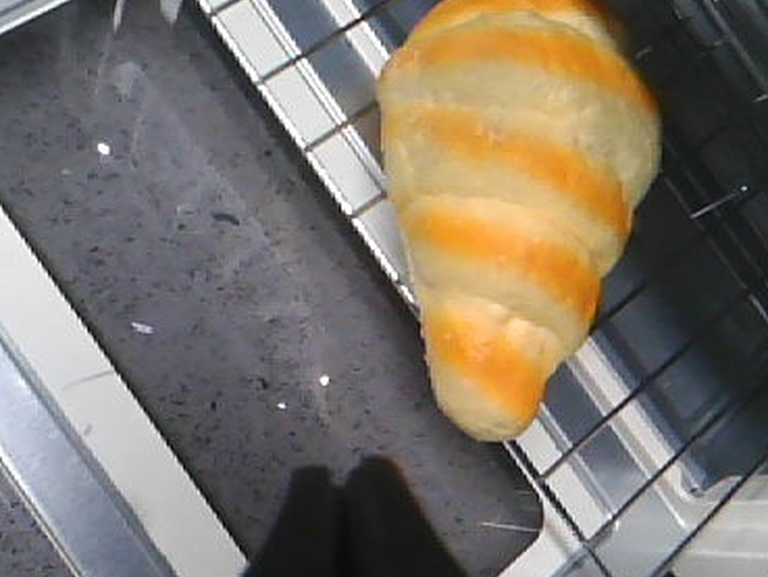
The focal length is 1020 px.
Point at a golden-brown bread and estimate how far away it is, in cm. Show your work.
Location: (521, 119)
Opposite edges: (394, 203), (657, 143)
Apparent size = √((657 - 394)² + (203 - 143)²) = 270 px
Actual size ≈ 7.4 cm
Depth = focal length × actual size / apparent size = 1020 × 7.4 / 270 = 28.0 cm
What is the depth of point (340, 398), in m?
0.349
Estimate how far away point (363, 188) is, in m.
0.331
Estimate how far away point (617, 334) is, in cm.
35.3
